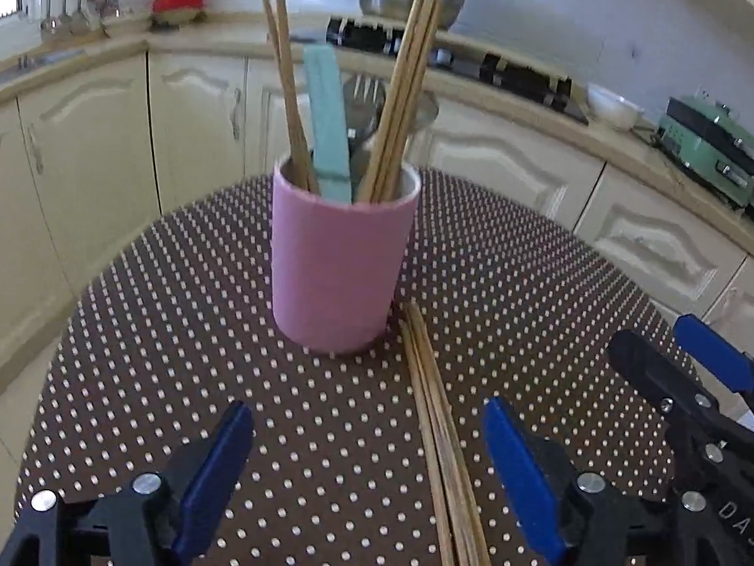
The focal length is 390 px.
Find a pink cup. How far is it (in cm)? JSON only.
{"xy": [336, 256], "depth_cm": 19.7}
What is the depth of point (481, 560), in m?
0.16
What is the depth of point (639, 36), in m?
0.72
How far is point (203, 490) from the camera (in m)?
0.08
